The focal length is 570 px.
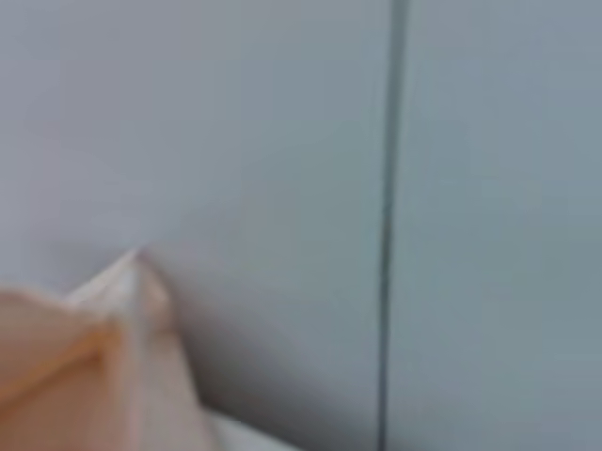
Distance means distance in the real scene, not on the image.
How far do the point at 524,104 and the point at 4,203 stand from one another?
423 mm

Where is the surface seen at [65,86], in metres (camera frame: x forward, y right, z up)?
(0.376, -0.158, 0.092)

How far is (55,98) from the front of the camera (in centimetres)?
38.9

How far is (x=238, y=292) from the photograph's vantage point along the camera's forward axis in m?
0.384

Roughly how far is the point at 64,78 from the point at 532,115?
289 millimetres

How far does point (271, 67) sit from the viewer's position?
287mm

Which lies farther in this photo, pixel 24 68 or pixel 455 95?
pixel 24 68

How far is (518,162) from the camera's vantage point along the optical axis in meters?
0.249

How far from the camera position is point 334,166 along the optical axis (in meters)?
0.297

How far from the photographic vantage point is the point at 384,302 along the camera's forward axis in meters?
0.324

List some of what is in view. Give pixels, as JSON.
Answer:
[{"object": "handbag", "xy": [89, 377]}]

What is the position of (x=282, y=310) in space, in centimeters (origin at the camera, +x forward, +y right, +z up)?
(37.0, -1.6, -5.5)

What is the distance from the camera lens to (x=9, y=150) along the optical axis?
1.457ft

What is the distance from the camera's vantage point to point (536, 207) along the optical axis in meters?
0.254

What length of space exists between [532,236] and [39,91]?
0.329m

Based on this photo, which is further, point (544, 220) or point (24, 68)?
point (24, 68)

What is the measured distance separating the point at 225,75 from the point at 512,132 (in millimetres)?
149
